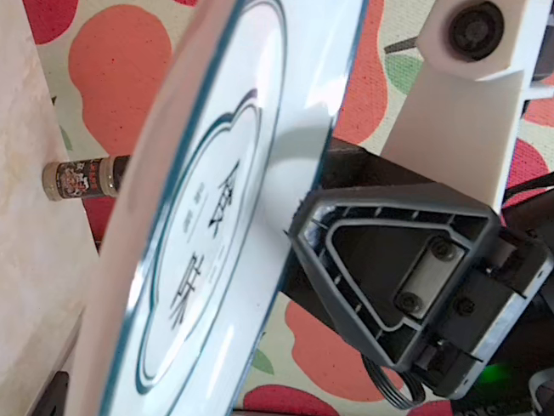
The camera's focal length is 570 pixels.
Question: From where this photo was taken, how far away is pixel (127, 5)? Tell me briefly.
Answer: The camera's distance to pixel (127, 5) comes out to 60.3cm.

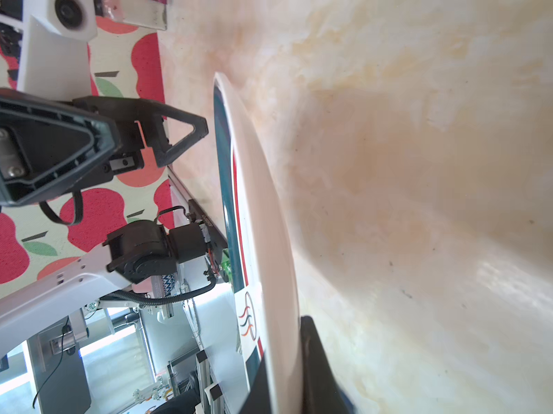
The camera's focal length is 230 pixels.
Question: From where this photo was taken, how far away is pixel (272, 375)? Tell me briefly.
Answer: The camera's distance to pixel (272, 375) comes out to 6.1cm.

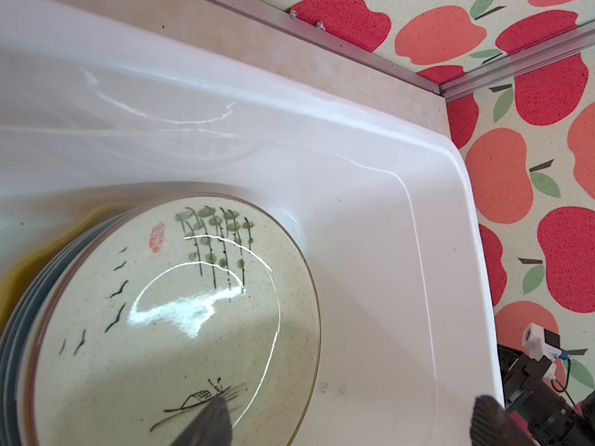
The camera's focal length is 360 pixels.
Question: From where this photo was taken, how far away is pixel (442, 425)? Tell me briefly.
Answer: The camera's distance to pixel (442, 425) comes out to 27.1cm.

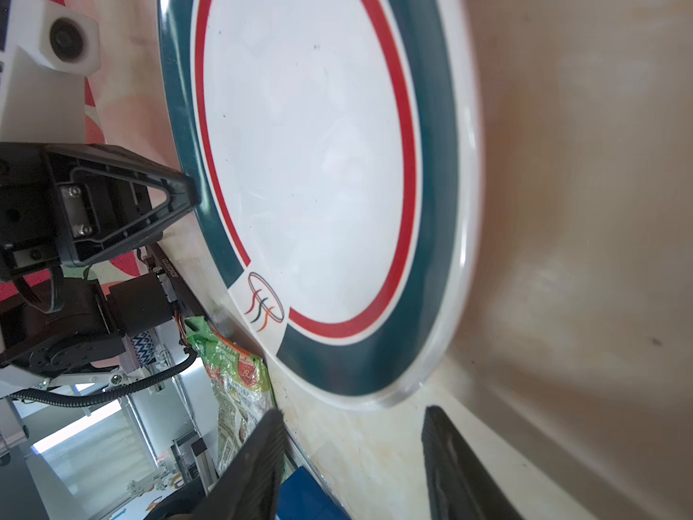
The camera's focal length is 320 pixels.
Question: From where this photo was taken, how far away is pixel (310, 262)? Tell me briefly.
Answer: The camera's distance to pixel (310, 262) comes out to 12.6cm.

